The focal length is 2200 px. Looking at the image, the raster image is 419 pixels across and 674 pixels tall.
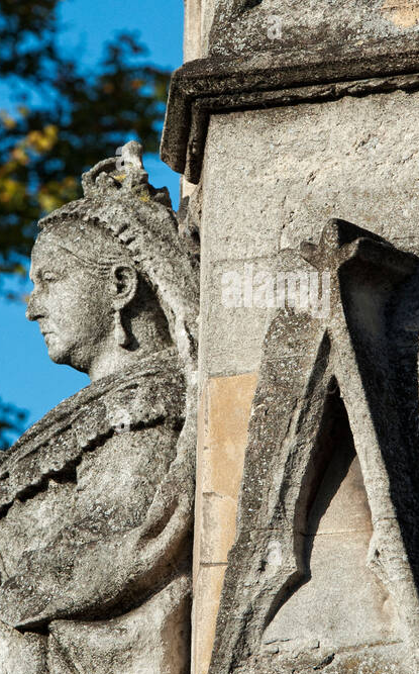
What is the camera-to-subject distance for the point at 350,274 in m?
5.03

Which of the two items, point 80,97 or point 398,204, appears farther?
point 80,97

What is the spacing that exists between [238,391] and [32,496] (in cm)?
96

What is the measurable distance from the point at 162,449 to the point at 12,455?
1.65 ft

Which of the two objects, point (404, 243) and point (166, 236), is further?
point (166, 236)

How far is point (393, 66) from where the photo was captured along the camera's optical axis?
17.4 feet

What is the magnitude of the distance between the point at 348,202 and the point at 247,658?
1179 mm

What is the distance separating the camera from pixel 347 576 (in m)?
4.82

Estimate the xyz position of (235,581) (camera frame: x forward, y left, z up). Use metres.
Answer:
(4.88, -0.06, -0.54)

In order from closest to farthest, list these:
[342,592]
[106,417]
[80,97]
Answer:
[342,592] < [106,417] < [80,97]

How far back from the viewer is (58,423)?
602cm

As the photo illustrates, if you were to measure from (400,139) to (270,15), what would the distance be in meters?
0.50

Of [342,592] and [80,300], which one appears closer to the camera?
[342,592]

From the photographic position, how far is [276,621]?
4.83 meters

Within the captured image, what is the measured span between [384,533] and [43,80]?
40.0ft

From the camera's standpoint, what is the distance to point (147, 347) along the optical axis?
6.23 m

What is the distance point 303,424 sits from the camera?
495cm

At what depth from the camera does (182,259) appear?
20.5 ft

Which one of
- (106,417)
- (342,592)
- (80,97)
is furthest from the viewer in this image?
(80,97)

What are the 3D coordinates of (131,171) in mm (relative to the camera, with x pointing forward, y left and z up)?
(6557, 231, 493)

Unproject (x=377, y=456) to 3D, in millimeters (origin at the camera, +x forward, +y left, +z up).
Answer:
(4796, -366, -260)

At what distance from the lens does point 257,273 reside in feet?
17.6

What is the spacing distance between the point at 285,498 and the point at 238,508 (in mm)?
136
